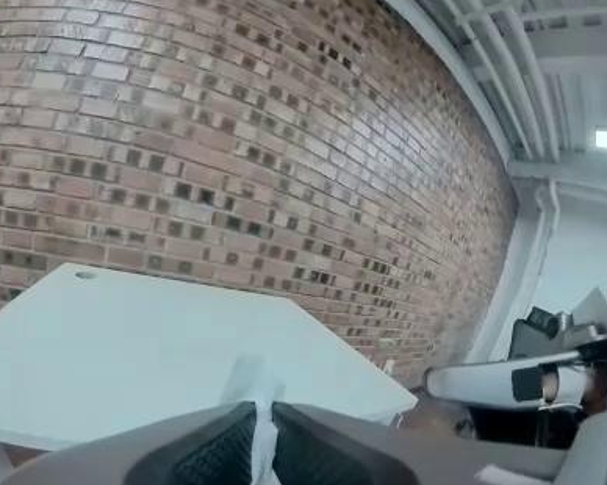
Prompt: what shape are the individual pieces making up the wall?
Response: Rectangular

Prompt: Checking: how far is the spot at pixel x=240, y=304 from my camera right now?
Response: 66.6 cm

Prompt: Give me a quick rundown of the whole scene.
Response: A wide-angle view from a gripper, with its two dark fingers at the bottom edge, looking over an empty-looking white table against a brick wall. White pipes run along the ceiling at the upper right, and some black and white equipment sits at the lower right.

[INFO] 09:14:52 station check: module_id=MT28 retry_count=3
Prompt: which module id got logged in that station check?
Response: The logged module id is MT28.

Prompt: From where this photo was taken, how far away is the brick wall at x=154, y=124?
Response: 59.2 cm

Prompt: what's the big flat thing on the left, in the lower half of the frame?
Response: It's a white tabletop.

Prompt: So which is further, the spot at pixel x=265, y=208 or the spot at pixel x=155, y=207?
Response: the spot at pixel x=265, y=208

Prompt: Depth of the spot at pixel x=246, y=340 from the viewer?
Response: 46.2 cm

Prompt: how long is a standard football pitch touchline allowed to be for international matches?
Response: It has to be between 100 and 110 metres long.

